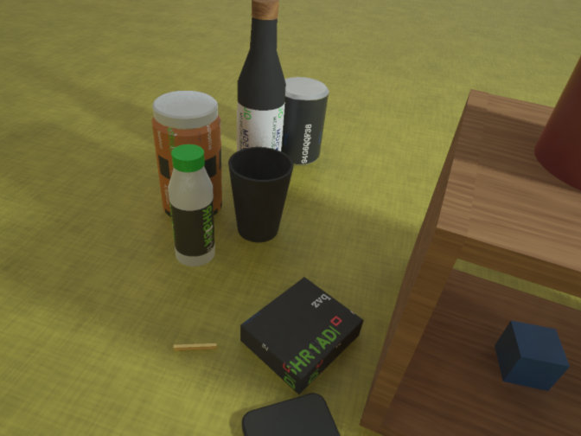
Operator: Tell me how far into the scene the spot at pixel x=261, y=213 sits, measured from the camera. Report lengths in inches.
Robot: 18.4 inches
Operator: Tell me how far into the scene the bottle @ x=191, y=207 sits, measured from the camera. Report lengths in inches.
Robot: 16.3 inches
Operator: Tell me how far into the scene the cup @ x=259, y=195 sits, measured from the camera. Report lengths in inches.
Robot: 17.7 inches
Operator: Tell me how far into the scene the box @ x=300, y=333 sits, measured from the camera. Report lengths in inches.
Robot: 14.9 inches
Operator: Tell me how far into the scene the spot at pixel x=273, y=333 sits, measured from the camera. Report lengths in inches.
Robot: 14.8 inches
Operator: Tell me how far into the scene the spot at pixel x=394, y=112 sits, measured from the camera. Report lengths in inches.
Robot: 32.2 inches
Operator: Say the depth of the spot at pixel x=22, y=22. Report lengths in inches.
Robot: 42.3 inches
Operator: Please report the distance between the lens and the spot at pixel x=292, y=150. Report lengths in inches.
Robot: 24.5 inches
